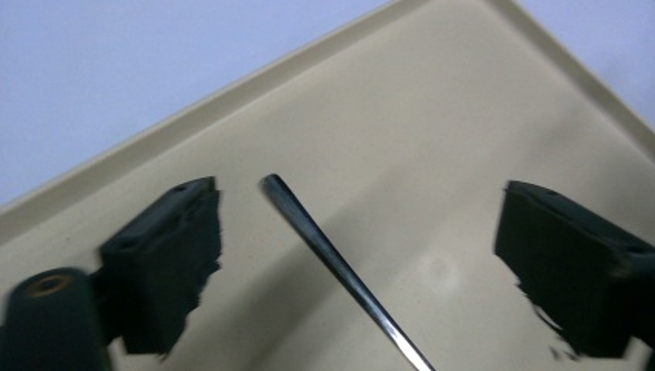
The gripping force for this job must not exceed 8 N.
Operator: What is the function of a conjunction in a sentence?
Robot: A conjunction connects words, phrases, or clauses.
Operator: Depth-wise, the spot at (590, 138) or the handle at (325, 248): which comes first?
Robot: the handle at (325, 248)
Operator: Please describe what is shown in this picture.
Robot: A slender, shiny metal utensil or rod lies on a beige tray with raised edges, between the two dark jaws of a gripper, with a pale bluish surface beyond the tray.
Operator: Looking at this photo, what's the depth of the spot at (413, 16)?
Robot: roughly 0.229 metres
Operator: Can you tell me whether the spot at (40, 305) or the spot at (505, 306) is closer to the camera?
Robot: the spot at (40, 305)
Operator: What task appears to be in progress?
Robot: Possibly grasping a slender metal object
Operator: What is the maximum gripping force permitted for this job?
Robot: 8 N
